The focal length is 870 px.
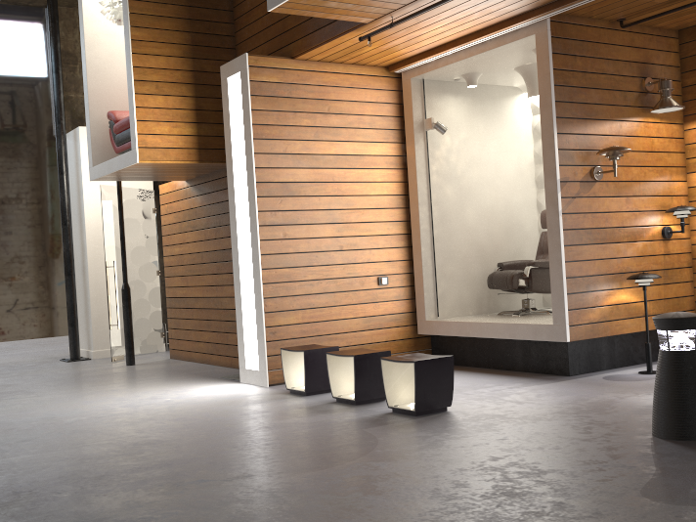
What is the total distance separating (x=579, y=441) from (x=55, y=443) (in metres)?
3.42

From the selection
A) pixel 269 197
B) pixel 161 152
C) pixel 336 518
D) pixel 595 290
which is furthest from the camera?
pixel 161 152

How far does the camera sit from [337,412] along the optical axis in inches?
251

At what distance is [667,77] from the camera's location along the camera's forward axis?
26.4ft

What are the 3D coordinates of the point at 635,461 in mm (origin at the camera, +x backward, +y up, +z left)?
(-4360, -1009, -1446)

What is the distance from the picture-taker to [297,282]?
26.8 feet

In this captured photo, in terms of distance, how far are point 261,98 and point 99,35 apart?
297 cm

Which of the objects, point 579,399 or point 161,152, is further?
point 161,152

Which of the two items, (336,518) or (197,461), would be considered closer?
(336,518)

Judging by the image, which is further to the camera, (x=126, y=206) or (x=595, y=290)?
(x=126, y=206)

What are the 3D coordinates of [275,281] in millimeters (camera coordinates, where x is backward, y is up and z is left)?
(-8039, -187, 677)

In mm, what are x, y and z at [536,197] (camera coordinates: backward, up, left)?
(-9681, 702, -2095)

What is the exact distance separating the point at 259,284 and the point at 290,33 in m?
2.41

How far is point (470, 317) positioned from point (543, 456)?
428 centimetres

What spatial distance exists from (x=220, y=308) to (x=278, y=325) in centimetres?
201

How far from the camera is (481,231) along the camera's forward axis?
9215mm

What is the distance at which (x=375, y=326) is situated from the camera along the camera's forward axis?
8.64 metres

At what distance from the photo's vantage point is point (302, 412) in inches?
255

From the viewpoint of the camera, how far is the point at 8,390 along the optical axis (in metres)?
8.92

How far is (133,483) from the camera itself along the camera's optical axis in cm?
454

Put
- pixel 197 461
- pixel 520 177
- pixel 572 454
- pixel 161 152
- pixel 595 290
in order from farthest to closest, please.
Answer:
pixel 520 177 → pixel 161 152 → pixel 595 290 → pixel 197 461 → pixel 572 454

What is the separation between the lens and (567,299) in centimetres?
722

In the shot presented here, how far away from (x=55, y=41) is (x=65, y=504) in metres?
9.12
